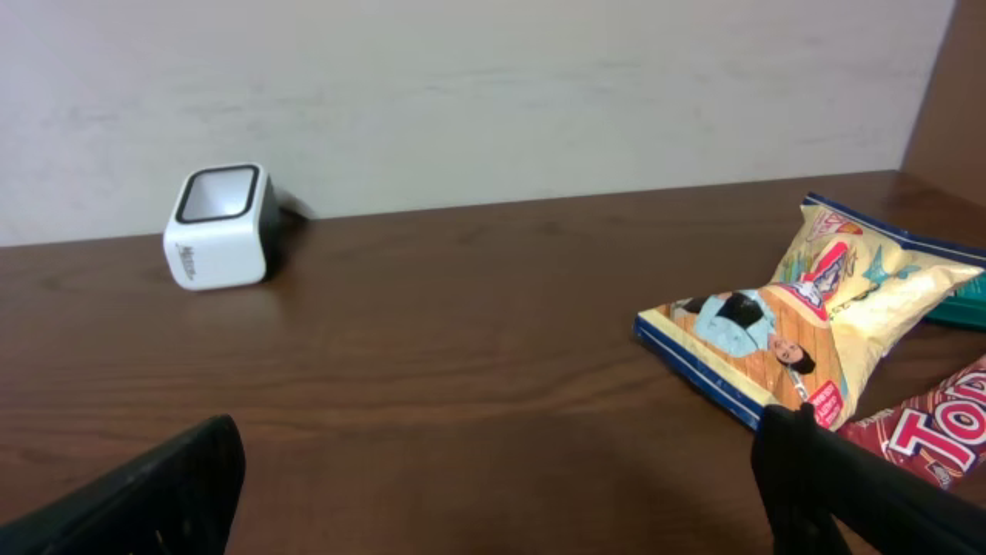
Which way is the red sachet at (x=926, y=433) from the gripper, left or right? right
how far do I still have to push forward to be even with the red sachet at (x=926, y=433)
Use millimetres. 139
